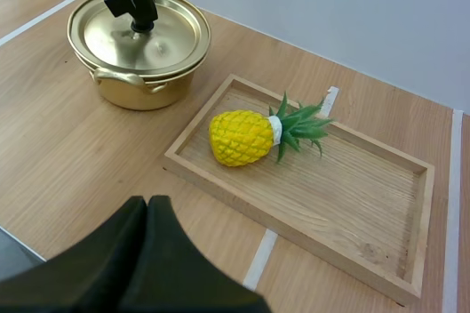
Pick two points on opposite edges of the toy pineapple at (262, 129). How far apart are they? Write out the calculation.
Physical size ≈ 13.0 cm
Endpoints: (210, 137), (330, 119)
Size in pixels = √((330 - 210)² + (137 - 119)²) = 121 px
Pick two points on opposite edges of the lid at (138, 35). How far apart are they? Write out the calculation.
Physical size ≈ 16.9 cm
Endpoints: (70, 41), (209, 29)
Size in pixels = √((209 - 70)² + (41 - 29)²) = 140 px
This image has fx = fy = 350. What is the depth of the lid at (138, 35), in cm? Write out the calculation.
Distance = focal length × physical size / size in pixels = 350 × 16.9 / 140 = 42.2 cm
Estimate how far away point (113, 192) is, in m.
0.359
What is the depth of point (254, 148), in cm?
34.5
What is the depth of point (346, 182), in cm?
38.1
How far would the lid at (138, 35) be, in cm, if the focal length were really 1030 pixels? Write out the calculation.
Distance = focal length × physical size / size in pixels = 1030 × 16.9 / 140 = 124.3 cm
